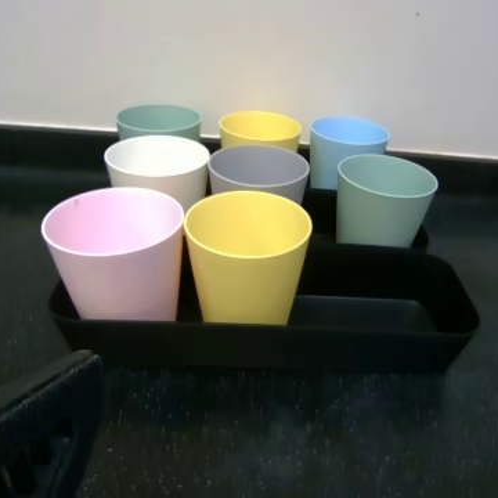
If you packed items into a bag while scanning the picture left to right, would the pink cup at pixel (112,230) go in after the green cup at pixel (382,205)? Answer: No.
With the camera turned upside down around its lens axis, which side of the yellow cup at pixel (246,227) would the pink cup at pixel (112,230) be on, right or left? Answer: Right.
